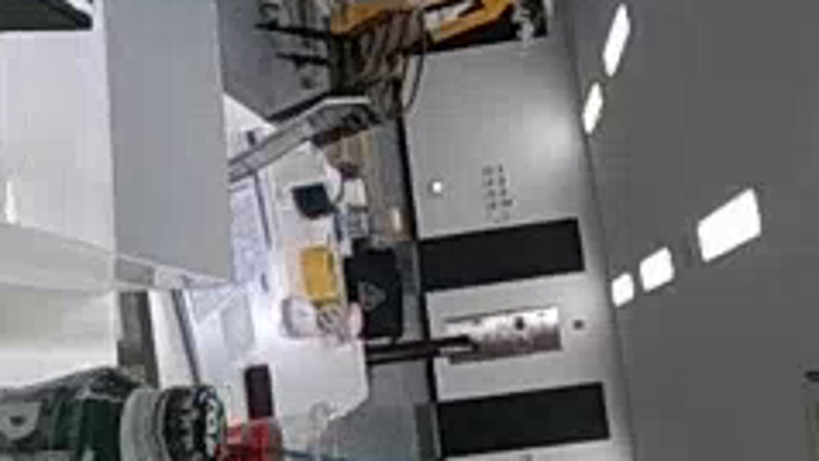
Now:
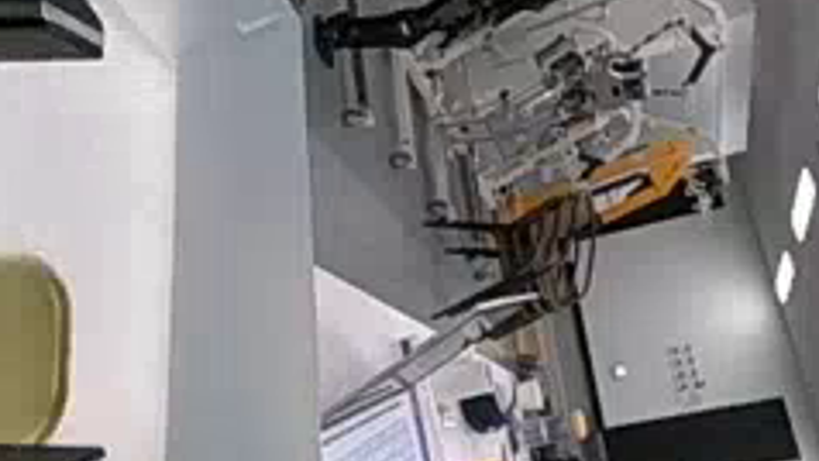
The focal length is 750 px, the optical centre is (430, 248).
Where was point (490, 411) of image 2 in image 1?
[321, 199]
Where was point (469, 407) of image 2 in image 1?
[303, 195]
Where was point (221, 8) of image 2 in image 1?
out of view
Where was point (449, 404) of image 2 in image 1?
[285, 191]
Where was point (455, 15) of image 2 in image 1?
out of view
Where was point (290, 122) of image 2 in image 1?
out of view
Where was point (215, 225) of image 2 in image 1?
[137, 18]
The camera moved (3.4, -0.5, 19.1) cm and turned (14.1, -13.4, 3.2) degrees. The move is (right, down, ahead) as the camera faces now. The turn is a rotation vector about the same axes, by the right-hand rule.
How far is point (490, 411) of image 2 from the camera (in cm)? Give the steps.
Match in image 1: (321, 199)
Lens distortion: small
With the camera's turn undone = (321, 199) rotated by (-14.1, 13.4, -3.2) degrees = (501, 387)
Shift in y = 387 - 411 = -24 px
Pixels from centre = 387 - 248 = 139 px
Depth = (focal length × move down - pixels from centre × move ahead) / shift = (750 × (-0.5) - 139 × 19.1) / (-24) = (-375 - 2654.9) / (-24) = -3029.9 / (-24) = 126.2 cm
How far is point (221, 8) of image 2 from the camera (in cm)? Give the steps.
Match in image 1: out of view, so can't triangulate
Depth by eye ≈ 43.4 cm
